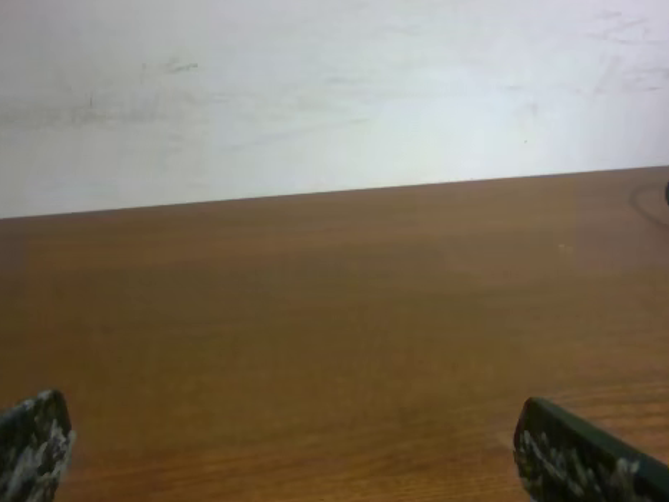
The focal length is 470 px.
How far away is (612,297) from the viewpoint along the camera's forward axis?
43.0 cm

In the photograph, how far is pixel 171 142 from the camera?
564 millimetres

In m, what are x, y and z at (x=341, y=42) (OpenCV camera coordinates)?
(0.008, -0.244, 0.547)

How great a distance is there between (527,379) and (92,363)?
325 millimetres

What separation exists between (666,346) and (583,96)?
393 mm

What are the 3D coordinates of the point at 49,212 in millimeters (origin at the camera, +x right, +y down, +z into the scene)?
(-369, -49, 575)

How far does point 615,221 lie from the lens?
562mm

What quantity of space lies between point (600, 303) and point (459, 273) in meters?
0.122

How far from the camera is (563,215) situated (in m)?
0.573

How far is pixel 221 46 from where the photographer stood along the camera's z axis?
0.523 metres

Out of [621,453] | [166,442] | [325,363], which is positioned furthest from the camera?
[325,363]

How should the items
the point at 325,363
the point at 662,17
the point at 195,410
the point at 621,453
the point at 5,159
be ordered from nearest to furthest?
the point at 621,453 → the point at 195,410 → the point at 325,363 → the point at 5,159 → the point at 662,17

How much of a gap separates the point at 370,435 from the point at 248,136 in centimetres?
40.6

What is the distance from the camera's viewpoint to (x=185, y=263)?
1.560 ft

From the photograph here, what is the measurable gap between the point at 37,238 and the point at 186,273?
0.209 m

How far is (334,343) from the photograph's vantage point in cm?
37.0

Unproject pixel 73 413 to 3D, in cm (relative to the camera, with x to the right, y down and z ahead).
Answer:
(-17.8, 11.1, 30.3)

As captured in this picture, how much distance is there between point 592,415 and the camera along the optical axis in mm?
313

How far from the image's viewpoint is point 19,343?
1.192 feet

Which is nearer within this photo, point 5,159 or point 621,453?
point 621,453

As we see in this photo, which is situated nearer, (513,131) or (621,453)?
(621,453)

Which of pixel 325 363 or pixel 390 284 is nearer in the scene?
pixel 325 363

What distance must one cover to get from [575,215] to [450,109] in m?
0.201
